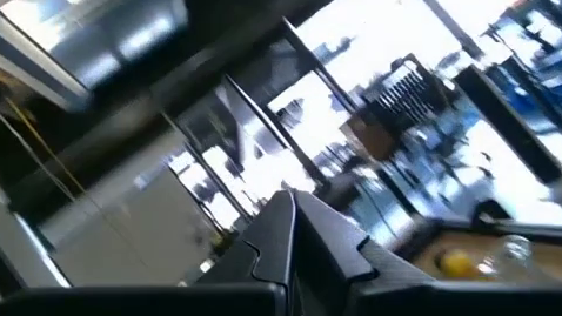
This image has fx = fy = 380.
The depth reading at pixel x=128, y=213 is 3.25 m.
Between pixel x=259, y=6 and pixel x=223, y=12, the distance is 0.34 m.
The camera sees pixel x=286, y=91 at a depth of 3.62 m.
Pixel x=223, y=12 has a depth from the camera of 3.59 m.
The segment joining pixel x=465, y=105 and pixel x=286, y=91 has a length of 1.56 m.
